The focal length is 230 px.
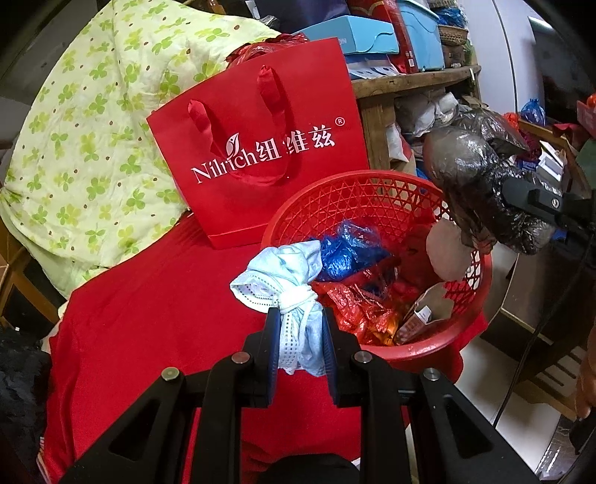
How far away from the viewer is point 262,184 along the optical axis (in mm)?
362

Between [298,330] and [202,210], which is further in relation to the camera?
[202,210]

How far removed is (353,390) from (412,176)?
0.909 feet

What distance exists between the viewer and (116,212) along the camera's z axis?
0.749 meters

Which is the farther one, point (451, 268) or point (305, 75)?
point (305, 75)

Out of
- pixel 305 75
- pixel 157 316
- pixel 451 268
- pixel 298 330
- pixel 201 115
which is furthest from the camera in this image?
pixel 157 316

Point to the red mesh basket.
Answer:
(373, 197)

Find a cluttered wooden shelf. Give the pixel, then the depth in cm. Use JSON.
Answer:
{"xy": [414, 80], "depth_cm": 47.9}

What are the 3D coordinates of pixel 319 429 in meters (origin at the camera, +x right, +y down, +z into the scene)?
(0.025, 0.202, 0.208)

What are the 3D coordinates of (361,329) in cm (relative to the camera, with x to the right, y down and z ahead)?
(7.1, 8.2, 23.8)

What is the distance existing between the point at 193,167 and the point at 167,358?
13.79 inches

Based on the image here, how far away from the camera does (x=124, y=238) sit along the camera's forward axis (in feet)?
2.386

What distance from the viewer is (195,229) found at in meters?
0.636

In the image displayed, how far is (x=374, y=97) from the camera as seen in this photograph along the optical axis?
45.7 centimetres

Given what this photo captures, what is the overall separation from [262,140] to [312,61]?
0.149m

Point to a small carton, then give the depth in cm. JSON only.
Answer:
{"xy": [417, 320], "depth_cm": 18.1}

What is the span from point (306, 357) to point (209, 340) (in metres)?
0.285

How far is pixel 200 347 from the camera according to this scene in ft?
1.084

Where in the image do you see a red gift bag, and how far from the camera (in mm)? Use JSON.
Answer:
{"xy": [261, 149], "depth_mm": 334}

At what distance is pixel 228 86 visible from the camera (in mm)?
256

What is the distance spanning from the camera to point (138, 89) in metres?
0.486

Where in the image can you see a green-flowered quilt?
[89,149]
